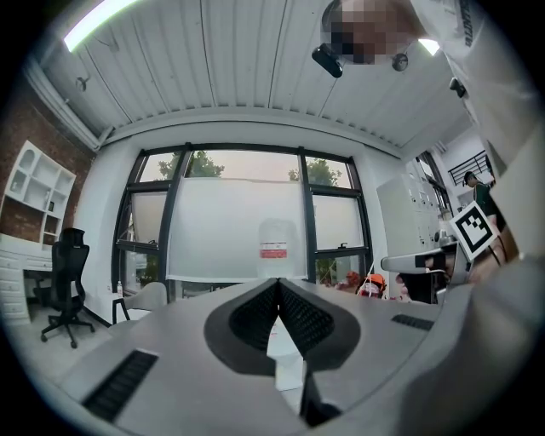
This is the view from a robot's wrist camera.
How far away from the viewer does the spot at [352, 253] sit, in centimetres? Close to 150.7 centimetres.
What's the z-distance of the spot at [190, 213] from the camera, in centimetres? Estimated at 139.2 centimetres.
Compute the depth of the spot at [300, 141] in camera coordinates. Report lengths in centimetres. 171.3 centimetres.
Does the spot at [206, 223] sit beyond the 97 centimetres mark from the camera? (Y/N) Y
